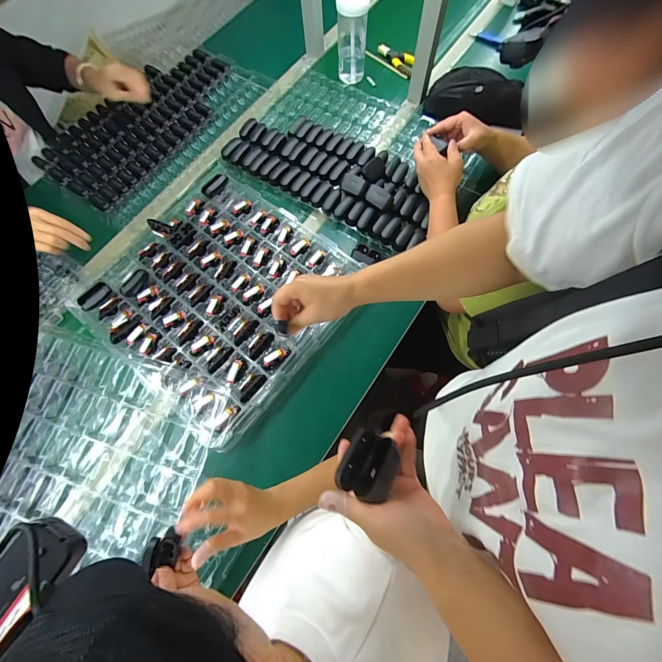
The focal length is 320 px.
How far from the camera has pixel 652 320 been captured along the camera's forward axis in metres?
0.175

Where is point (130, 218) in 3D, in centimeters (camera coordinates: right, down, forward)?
(-48.7, -27.3, 77.6)

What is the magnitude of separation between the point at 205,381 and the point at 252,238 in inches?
12.95

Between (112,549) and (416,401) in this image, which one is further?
(416,401)

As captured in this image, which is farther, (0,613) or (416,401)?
(416,401)

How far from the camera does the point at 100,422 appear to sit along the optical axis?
1.986 ft

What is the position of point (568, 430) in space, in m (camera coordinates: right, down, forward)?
(0.156, 0.065, 0.210)

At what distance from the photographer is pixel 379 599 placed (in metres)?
0.296

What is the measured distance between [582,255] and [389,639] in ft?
1.225

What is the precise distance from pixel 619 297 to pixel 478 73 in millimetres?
875

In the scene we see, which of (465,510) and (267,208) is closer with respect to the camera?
(465,510)

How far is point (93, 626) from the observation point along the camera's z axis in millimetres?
199

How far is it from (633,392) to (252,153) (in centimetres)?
86.2

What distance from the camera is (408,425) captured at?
346mm

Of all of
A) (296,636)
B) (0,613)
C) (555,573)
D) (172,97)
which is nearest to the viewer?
(555,573)

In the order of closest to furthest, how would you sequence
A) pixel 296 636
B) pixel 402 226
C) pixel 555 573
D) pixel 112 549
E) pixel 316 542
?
1. pixel 555 573
2. pixel 296 636
3. pixel 316 542
4. pixel 112 549
5. pixel 402 226

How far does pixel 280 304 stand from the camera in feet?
1.411

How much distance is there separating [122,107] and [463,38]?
0.980m

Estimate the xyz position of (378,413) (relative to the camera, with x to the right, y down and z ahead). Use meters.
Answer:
(0.184, 0.318, 1.237)

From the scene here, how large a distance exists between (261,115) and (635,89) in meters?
0.804

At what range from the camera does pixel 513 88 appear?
30.94 inches

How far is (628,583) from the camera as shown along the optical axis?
16.3 centimetres

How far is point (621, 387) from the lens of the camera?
0.184m
